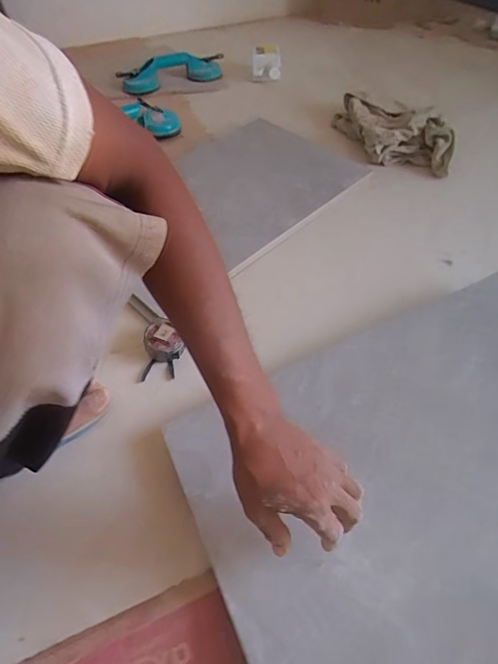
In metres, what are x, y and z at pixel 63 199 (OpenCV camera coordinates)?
(-0.108, -0.077, 0.238)

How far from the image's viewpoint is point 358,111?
1066mm

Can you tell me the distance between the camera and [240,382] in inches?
13.49

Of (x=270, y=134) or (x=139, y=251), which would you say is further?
(x=270, y=134)

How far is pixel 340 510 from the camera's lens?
36.8 centimetres

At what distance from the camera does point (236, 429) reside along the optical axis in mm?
348

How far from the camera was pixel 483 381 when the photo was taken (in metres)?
0.553

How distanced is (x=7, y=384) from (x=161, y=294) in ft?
0.436

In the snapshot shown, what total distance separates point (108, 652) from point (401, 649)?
0.294m

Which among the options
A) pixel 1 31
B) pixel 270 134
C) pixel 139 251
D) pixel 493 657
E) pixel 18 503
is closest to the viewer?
pixel 1 31

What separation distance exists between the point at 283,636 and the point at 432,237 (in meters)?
0.735

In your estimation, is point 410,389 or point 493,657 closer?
point 493,657

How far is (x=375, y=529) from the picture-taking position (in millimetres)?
455

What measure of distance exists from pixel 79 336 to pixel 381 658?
0.400 metres

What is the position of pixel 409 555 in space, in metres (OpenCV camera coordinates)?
(0.171, 0.239, 0.439)

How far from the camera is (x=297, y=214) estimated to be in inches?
32.63

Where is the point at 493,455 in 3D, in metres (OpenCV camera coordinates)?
(0.297, 0.150, 0.498)

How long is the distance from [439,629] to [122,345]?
1.812ft

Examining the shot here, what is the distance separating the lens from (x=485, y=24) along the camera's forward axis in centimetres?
145.6

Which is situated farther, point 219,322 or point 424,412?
point 424,412

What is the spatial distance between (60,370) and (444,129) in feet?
3.205

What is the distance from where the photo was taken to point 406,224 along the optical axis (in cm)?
86.5

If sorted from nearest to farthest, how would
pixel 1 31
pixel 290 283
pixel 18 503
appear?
pixel 1 31, pixel 18 503, pixel 290 283
